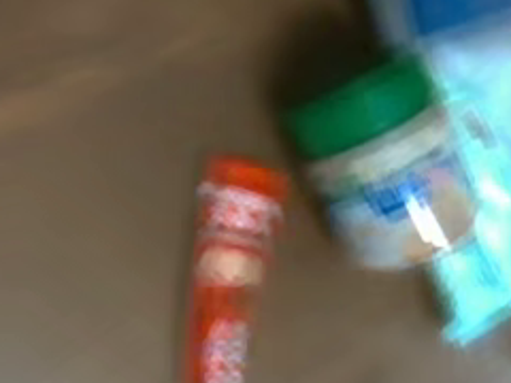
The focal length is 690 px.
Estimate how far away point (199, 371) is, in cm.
32.0
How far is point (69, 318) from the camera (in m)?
0.292
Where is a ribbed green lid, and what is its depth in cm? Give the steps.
Pixel: (384, 98)
Edge pixels: (296, 142), (427, 77)
Size in pixels = sqrt((427 - 296)^2 + (142 - 77)^2) = 146 px
Actual size ≈ 6.2 cm
Distance from the camera = focal length * actual size / size in pixels = 690 * 6.2 / 146 = 29.3 cm
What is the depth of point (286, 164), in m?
0.346
